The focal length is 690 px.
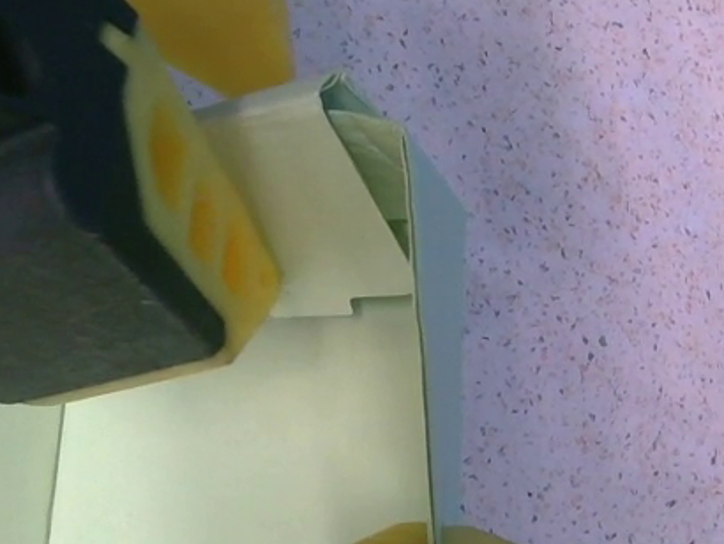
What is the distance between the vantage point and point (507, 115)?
258mm

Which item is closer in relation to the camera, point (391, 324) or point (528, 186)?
point (391, 324)

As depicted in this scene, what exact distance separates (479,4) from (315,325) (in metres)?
0.17

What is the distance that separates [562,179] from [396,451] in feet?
0.54

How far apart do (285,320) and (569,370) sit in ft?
0.47

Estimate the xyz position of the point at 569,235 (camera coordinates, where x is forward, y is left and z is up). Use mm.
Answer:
(261, -80, 14)

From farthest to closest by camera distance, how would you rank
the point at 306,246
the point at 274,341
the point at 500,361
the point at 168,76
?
the point at 500,361 > the point at 274,341 > the point at 306,246 > the point at 168,76

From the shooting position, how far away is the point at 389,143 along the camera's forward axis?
0.318 ft

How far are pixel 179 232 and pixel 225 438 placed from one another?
0.259 feet

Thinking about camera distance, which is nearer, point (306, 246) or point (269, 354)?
point (306, 246)

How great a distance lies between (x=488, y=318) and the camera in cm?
23.8

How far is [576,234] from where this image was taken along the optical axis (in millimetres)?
263

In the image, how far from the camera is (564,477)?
24.1cm

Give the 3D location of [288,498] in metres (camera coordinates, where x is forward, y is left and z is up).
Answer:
(0.139, 0.015, -0.046)

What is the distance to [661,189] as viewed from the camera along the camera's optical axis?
0.29m

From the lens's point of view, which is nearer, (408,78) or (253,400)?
(253,400)

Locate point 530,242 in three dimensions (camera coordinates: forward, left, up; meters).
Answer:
(0.252, -0.062, 0.011)

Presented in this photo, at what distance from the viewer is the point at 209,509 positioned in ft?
0.47

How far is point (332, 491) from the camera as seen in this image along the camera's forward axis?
0.14m

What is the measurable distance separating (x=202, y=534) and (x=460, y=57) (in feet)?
0.60

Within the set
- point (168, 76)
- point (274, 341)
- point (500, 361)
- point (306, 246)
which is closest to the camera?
point (168, 76)

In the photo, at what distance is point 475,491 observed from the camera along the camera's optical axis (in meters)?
0.22
